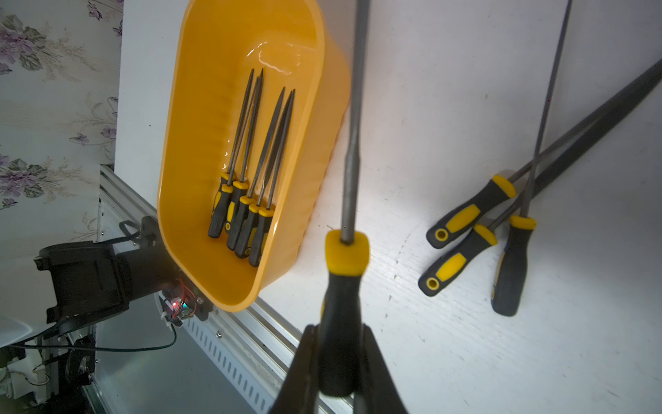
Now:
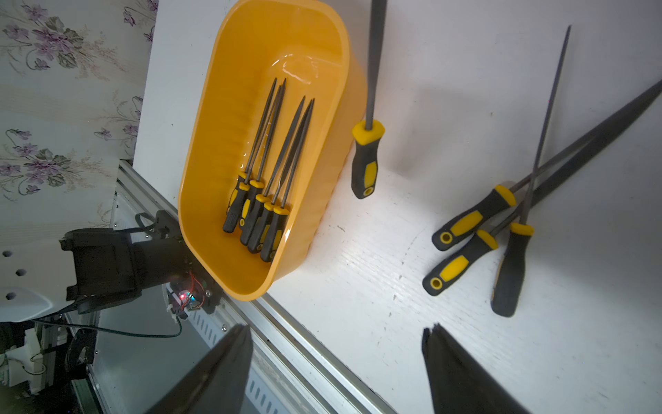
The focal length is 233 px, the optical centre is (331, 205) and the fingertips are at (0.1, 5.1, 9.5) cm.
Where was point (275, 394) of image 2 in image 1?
[271, 395]
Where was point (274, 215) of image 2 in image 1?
[260, 217]
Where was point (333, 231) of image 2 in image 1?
[323, 231]
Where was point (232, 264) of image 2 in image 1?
[219, 271]
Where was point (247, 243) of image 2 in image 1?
[234, 248]
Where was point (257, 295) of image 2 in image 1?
[245, 305]
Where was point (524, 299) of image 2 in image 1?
[527, 296]
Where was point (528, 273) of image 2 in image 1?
[530, 269]
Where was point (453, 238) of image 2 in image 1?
[449, 235]
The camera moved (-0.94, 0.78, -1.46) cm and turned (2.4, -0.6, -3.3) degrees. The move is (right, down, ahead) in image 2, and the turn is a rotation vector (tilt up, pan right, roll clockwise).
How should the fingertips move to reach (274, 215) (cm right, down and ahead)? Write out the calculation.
Same point in image 1: (260, 217)
Lens distortion: small, but non-square pixels can throw off triangulation
Depth ≈ 25.9 cm
Right of the camera = (x - centre x) × depth / focal length = (274 - 331) × 25.9 / 233 = -6.3 cm
Down from the camera = (y - centre y) × depth / focal length = (215 - 205) × 25.9 / 233 = 1.1 cm
Offset = (right, down, depth) - fingertips = (-6.3, 1.1, 25.9) - (0.1, 5.1, 9.5) = (-6.4, -4.0, 16.4) cm
Is that point where the fingertips would close? no
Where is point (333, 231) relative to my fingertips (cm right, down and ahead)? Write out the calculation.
Same point in image 1: (323, 231)
Lens distortion: small
Without the rotation = (323, 231) rotated by (-2.4, 0.6, 3.3) degrees = (324, 240)
Disparity in x = 324 - 333 = -9 px, too small to triangulate
Depth ≈ 24.1 cm
Right of the camera ≈ 0.2 cm
Down from the camera ≈ 2.5 cm
Offset = (right, down, depth) - fingertips = (0.2, 2.5, 24.1) - (0.1, 5.1, 9.5) = (0.1, -2.6, 14.6) cm
Is that point where the fingertips would close? no
